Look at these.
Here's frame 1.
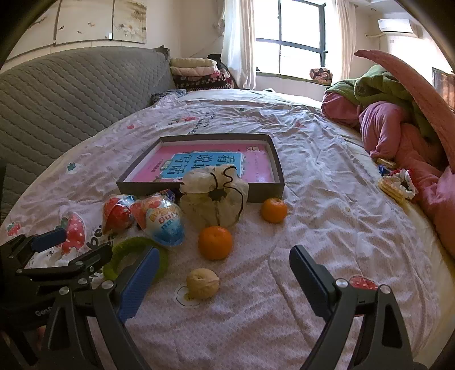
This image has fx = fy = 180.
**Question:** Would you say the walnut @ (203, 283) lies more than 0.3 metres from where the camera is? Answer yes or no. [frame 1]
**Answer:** no

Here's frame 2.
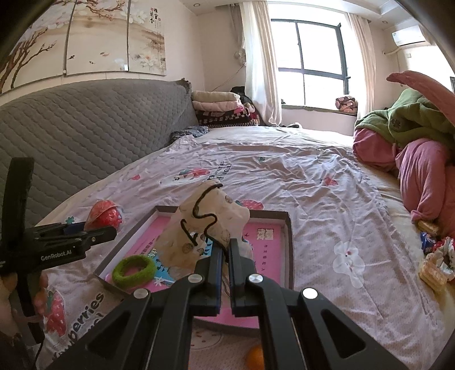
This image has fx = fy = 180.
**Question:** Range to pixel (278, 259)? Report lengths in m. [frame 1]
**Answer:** Its depth is about 0.192 metres.

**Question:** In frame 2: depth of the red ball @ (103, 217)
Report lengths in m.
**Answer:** 0.180 metres from the camera.

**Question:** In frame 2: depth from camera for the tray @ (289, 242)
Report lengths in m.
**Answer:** That's 0.266 metres.

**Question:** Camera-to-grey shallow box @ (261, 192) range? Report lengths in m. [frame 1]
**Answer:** 0.270 metres from the camera.

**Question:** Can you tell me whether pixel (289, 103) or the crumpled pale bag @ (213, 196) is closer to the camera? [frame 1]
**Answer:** That's the crumpled pale bag @ (213, 196).

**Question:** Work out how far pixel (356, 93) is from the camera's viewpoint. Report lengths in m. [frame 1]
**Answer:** The depth is 0.566 metres.

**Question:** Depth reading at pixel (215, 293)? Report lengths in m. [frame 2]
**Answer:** The depth is 0.072 metres.

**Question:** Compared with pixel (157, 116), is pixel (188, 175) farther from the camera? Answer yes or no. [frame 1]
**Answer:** no

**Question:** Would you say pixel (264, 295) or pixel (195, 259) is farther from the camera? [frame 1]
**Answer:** Pixel (195, 259), by depth.

